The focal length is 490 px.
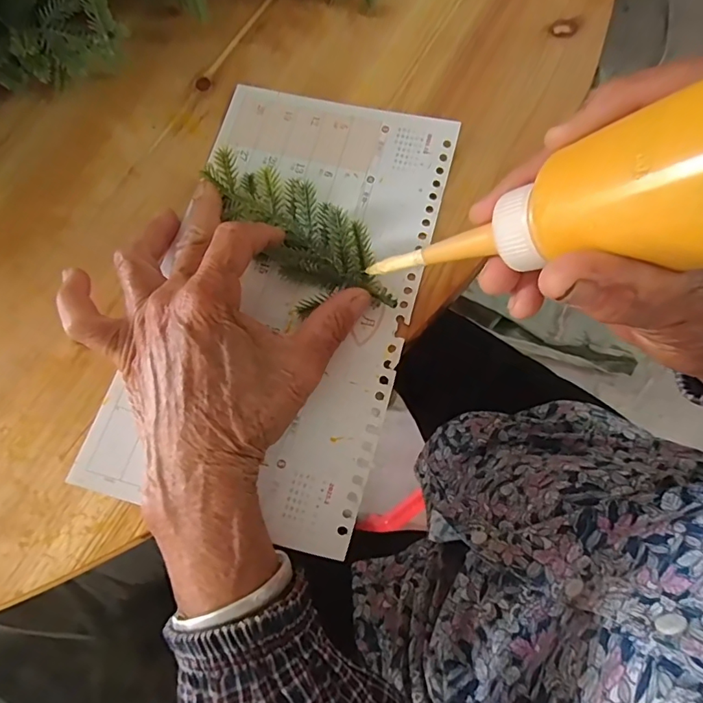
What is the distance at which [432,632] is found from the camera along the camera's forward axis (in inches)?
14.70

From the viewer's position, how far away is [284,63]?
31.0 centimetres

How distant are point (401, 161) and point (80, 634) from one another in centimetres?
37.8

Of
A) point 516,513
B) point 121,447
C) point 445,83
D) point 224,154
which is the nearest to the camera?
point 121,447

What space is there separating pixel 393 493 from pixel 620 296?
0.829m

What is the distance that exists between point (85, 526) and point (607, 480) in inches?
12.78

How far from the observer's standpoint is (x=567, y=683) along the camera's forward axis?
0.247 meters

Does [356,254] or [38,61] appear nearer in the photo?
[356,254]

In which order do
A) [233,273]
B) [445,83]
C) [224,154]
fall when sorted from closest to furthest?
[233,273], [224,154], [445,83]

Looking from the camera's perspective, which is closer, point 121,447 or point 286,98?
point 121,447

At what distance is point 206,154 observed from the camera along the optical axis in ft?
0.963

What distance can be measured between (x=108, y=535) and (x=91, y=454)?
0.040 metres

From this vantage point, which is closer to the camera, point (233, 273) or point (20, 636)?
point (233, 273)

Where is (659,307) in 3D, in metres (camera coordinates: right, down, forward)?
(0.096, -0.014, 0.151)

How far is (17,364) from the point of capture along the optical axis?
0.853 ft

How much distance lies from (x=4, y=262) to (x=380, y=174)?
0.222 m

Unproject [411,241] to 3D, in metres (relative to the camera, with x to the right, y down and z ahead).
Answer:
(0.033, -0.061, 0.271)

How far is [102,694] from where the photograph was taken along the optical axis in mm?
331

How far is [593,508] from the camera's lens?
1.016 ft

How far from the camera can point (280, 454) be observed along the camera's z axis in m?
0.242

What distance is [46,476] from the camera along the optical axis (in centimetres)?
24.3

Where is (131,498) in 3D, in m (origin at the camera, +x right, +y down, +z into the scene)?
(-0.107, 0.072, 0.237)

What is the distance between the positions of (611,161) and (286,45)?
0.828 feet
